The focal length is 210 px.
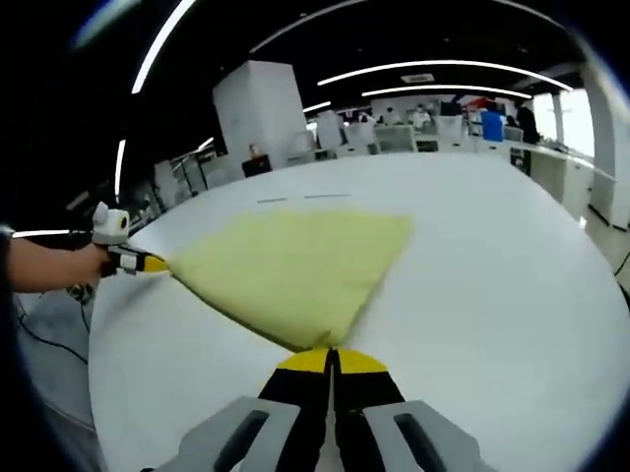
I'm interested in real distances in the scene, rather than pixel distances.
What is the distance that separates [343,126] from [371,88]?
3.89 meters

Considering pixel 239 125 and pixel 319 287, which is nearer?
pixel 319 287

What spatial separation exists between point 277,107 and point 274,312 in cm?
355.3

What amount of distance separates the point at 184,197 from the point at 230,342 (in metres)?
5.86

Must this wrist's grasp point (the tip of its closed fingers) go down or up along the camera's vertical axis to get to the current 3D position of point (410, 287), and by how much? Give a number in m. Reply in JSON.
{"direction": "up", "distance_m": 0.028}

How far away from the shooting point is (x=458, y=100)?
11.714ft

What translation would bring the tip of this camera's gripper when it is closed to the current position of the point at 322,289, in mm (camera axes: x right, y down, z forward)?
(-14, -25, 34)

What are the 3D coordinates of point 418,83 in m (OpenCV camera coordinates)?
(2.559, -4.617, 3.924)

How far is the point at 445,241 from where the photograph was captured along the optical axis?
18.6 centimetres

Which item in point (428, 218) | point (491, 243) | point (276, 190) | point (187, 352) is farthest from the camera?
point (276, 190)

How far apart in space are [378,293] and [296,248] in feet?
0.39

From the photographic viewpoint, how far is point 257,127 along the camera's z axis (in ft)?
8.70

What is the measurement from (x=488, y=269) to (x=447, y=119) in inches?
84.77

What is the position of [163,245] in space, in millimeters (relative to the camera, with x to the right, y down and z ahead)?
(-453, -16, 459)

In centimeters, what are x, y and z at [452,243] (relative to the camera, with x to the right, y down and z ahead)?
(12.5, -0.7, 17.9)

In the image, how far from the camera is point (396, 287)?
0.491ft

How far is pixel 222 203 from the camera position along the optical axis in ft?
2.32

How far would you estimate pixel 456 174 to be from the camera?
0.39 m

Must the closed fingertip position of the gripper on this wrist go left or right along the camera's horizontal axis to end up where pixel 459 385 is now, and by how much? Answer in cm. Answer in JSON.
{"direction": "right", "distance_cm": 5.7}

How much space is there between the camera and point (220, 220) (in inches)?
19.02

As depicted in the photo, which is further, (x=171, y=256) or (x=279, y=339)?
(x=171, y=256)

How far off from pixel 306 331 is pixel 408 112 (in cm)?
624.8

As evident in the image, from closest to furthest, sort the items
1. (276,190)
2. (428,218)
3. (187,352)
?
(187,352) → (428,218) → (276,190)

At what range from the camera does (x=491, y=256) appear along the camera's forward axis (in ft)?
0.48

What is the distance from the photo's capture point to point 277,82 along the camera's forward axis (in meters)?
2.61

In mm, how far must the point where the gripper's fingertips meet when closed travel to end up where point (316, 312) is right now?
26

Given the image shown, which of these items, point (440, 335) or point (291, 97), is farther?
point (291, 97)
